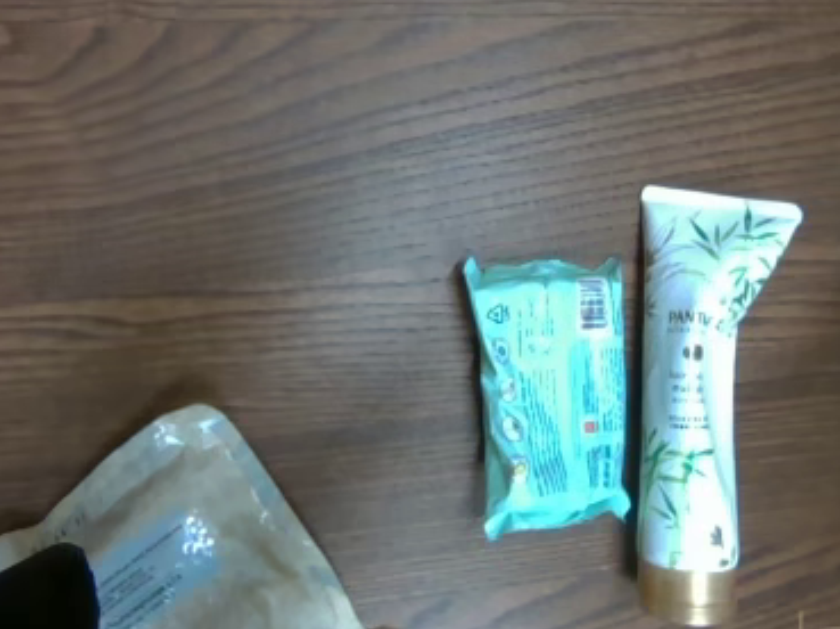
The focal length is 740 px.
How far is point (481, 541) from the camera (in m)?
0.370
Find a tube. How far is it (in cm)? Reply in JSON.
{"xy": [718, 235], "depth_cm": 35.9}
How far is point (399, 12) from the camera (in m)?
0.354
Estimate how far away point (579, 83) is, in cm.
37.3
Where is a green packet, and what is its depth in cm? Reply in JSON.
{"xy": [545, 301], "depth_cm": 34.6}
